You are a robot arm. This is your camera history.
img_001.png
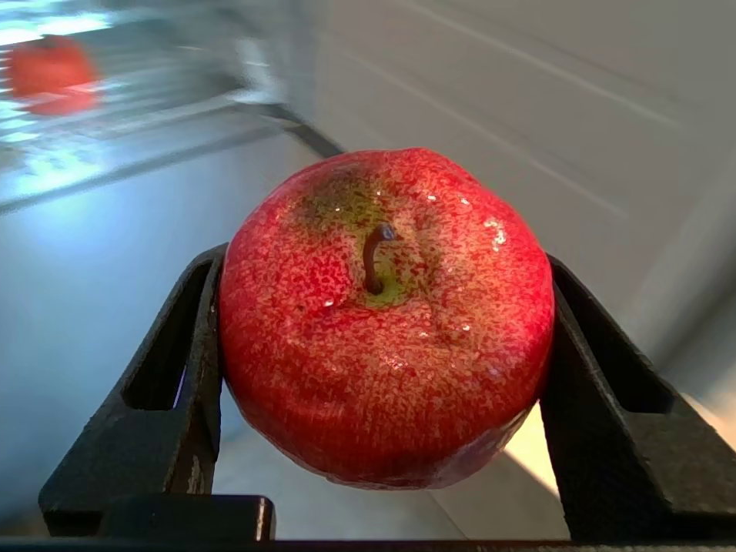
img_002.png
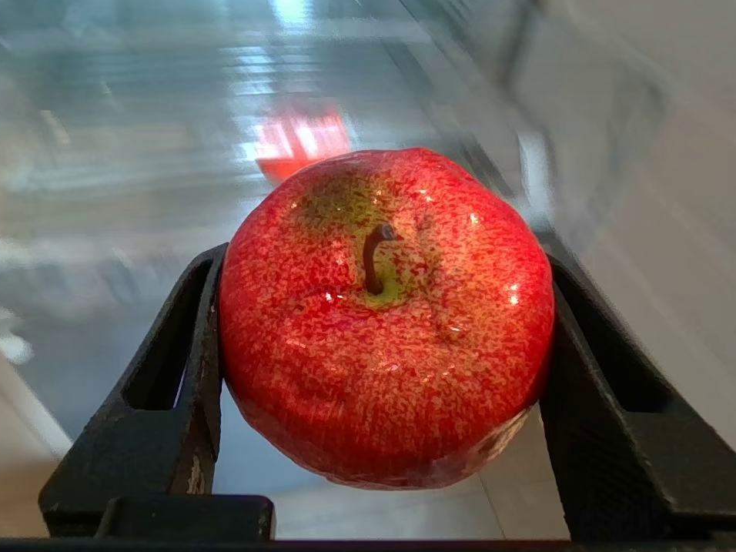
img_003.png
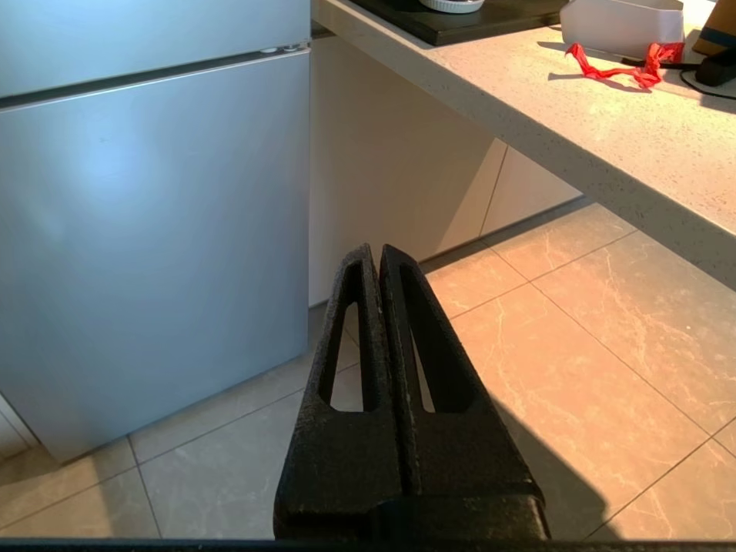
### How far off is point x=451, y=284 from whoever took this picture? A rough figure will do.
159 cm

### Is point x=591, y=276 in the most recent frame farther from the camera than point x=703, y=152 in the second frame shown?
yes

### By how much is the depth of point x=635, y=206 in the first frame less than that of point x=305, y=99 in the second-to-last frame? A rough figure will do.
26 cm

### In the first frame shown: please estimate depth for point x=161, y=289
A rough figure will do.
73 cm

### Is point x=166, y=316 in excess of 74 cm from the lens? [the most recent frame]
yes

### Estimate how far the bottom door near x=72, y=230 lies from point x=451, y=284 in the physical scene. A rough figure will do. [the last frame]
112 cm

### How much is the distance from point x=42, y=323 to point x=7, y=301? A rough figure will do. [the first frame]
6 cm

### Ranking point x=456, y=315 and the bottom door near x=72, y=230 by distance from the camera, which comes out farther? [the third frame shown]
point x=456, y=315

